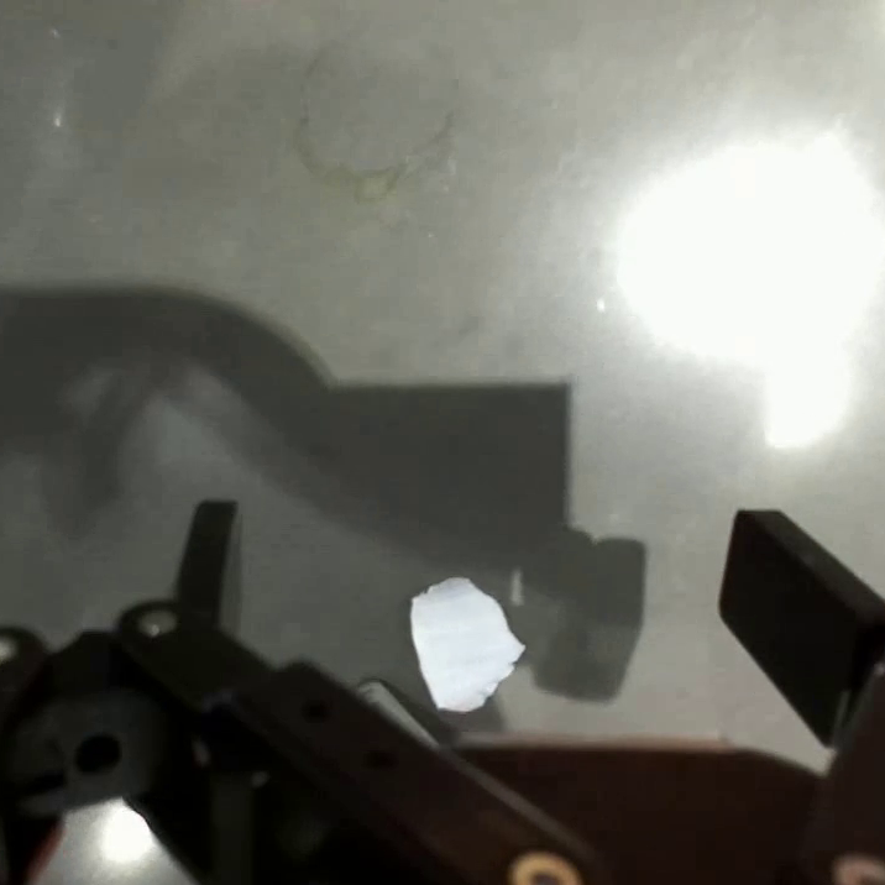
Query: Would you mind estimating how wide the torn white paper scrap seen at (465, 645) is?
Result: 3.4 centimeters
Query: How far does the camera sit from the torn white paper scrap seen at (465, 645)?
Result: 30.6 centimeters
